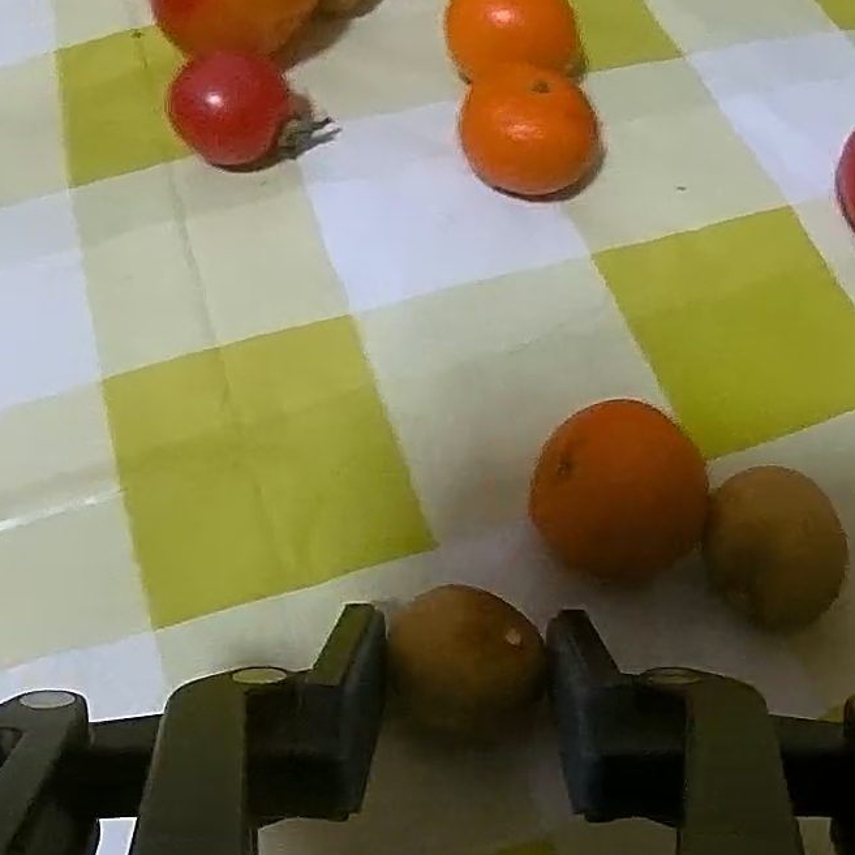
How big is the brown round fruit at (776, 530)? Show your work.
Physical size ~ 3.0 cm
Edge pixels: (776, 467), (776, 631)
Apparent size = 631 - 467 = 164 px
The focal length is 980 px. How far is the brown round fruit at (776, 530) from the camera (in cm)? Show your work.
Depth = focal length * physical size / apparent size = 980 * 3.0 / 164 = 17.9 cm
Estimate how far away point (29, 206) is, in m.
0.215
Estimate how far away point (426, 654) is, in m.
0.147
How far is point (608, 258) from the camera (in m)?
0.220
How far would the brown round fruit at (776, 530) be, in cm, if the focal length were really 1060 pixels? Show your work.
Depth = focal length * physical size / apparent size = 1060 * 3.0 / 164 = 19.4 cm
